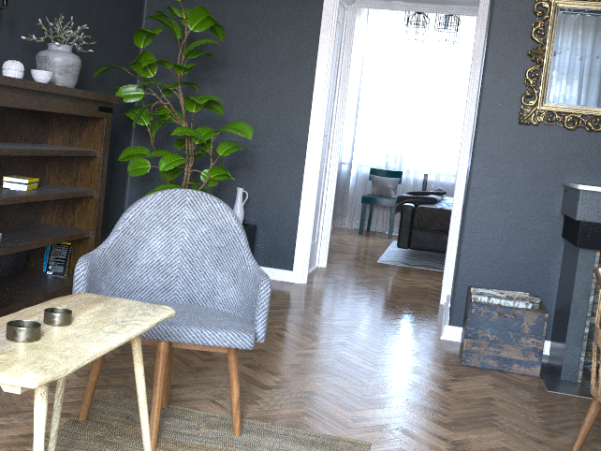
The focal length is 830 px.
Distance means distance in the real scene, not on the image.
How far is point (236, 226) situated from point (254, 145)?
3217mm

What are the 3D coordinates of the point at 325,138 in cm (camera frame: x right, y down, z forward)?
(20, -69, 663)

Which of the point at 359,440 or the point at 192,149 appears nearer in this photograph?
the point at 359,440

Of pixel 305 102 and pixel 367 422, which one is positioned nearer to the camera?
pixel 367 422

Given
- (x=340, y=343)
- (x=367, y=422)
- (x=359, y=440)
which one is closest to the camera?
(x=359, y=440)

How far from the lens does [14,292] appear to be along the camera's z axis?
4.26 metres

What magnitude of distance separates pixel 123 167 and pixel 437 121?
5.17 m

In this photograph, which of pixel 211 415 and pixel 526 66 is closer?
pixel 211 415

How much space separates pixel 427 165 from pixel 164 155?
20.5ft

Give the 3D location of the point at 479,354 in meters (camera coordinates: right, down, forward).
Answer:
(0.89, 0.64, 4.19)

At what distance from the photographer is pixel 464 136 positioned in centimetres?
579

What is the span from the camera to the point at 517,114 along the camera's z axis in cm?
464

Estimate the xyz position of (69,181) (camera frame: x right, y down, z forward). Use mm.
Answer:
(-1371, -264, 4882)

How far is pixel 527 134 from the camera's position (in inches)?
182

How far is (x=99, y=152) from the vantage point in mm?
4776

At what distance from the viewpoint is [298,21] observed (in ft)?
19.5

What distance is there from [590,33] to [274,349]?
2395mm

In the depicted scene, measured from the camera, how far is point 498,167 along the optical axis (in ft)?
15.3

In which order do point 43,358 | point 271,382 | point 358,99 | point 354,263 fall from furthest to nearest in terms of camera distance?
point 358,99 > point 354,263 > point 271,382 > point 43,358

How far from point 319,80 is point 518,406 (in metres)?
3.04

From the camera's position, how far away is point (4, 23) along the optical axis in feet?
14.2

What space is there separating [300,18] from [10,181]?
2.59 meters

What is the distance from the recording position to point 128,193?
6301mm
